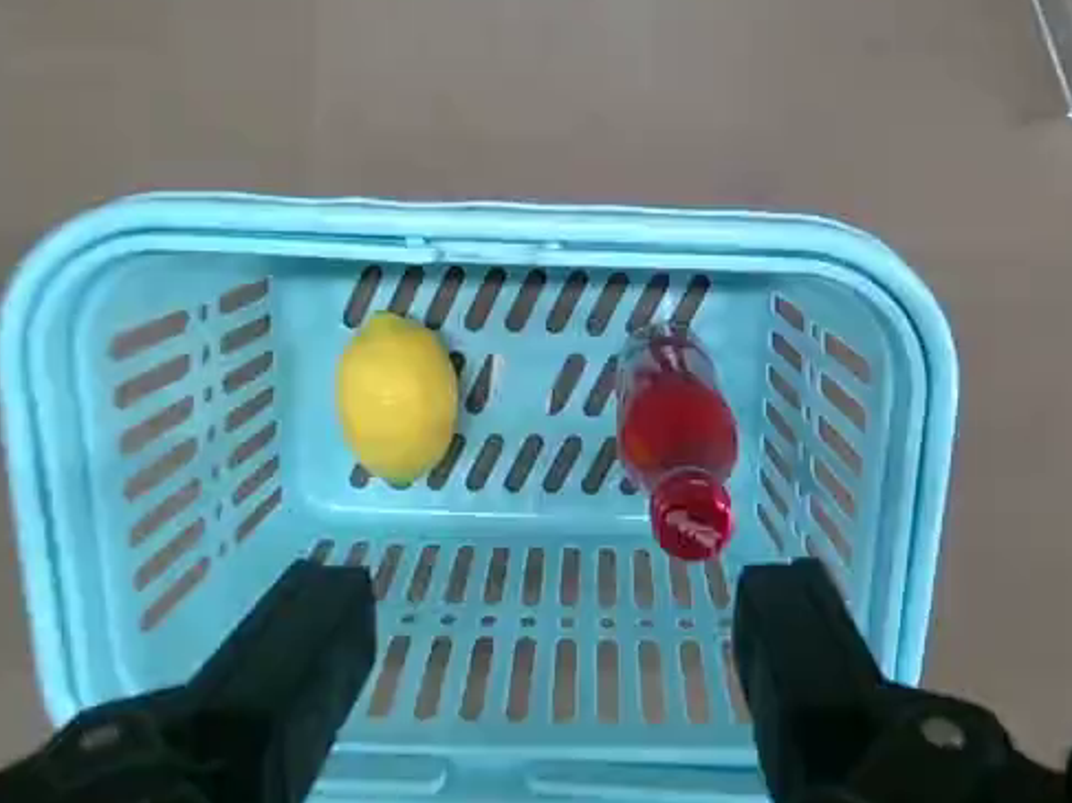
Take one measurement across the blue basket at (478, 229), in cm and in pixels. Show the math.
True span ≈ 32.2 cm
Edges: (12, 501), (943, 533)
Span in pixels = √((943 − 12)² + (533 − 501)²) = 932 px
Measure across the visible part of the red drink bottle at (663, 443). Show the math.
True span ≈ 4.8 cm
Edges: (619, 443), (738, 443)
Span in pixels = 738 − 619 = 119 px
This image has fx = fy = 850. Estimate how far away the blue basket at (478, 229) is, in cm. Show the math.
Depth = focal length × true span ÷ span in pixels = 850 × 32.2 ÷ 932 = 29.4 cm
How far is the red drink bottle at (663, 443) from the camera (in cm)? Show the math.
Depth = focal length × true span ÷ span in pixels = 850 × 4.8 ÷ 119 = 34.3 cm
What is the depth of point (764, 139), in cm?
44.2
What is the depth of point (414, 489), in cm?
48.2
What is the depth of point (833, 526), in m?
0.356
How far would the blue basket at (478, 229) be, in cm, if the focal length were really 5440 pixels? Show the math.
Depth = focal length × true span ÷ span in pixels = 5440 × 32.2 ÷ 932 = 187.9 cm
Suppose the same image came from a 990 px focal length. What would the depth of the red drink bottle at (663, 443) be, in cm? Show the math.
Depth = focal length × true span ÷ span in pixels = 990 × 4.8 ÷ 119 = 39.9 cm
